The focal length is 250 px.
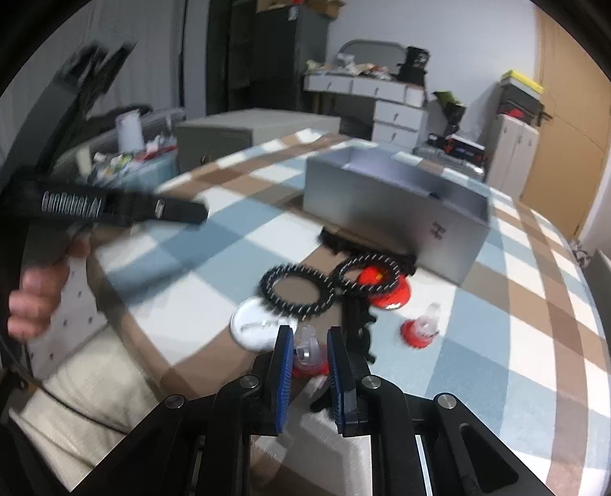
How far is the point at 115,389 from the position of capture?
0.10 meters

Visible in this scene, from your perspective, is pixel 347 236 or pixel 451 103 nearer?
pixel 347 236

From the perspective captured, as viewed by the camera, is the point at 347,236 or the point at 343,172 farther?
the point at 347,236

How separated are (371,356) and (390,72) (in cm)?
218.3

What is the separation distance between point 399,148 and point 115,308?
72.99 inches

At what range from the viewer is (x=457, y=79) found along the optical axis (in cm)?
137.9

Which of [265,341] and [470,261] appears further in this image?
[470,261]

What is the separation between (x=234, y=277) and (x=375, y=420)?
6.01 inches

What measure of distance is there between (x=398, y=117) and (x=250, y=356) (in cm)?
181.8

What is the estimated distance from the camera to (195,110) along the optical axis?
2.53m

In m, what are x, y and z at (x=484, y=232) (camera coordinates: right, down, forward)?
(0.141, -0.016, 0.160)

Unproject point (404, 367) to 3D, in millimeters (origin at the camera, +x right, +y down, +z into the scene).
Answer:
(61, 72, 130)

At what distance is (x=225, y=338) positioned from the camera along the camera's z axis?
5.56 inches

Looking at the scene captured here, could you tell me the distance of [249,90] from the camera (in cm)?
200.1

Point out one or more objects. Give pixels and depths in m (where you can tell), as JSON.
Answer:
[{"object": "open grey box", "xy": [396, 203], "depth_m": 0.201}, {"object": "red disc", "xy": [388, 292], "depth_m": 0.159}, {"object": "small red-and-clear trinket", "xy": [310, 354]}, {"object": "white round lid", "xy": [256, 324], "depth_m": 0.150}]

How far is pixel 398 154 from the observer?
0.57 metres

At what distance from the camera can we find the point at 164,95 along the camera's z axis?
7.802 feet

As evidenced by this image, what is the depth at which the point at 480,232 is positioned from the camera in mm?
162
